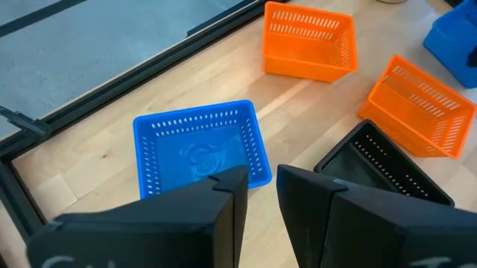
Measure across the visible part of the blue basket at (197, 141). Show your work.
Actual size ≈ 15.5 cm
Edge pixels: (136, 155), (263, 142)
Apparent size = √((263 − 136)² + (155 − 142)²) = 128 px
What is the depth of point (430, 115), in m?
0.453
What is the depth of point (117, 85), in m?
0.367
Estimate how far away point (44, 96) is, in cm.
111.4
